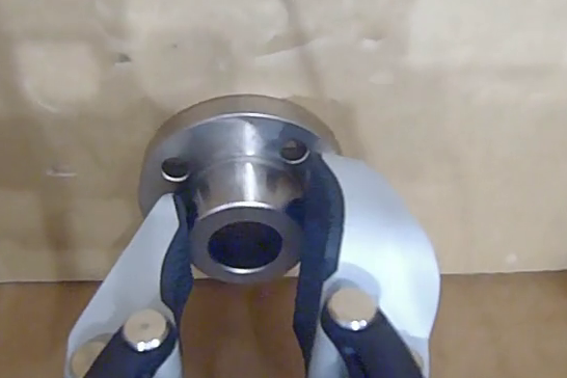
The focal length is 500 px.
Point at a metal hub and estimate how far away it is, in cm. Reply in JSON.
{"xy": [238, 155], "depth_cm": 12.3}
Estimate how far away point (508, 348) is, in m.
0.149
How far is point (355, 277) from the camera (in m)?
0.095
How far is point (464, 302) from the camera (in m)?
0.162
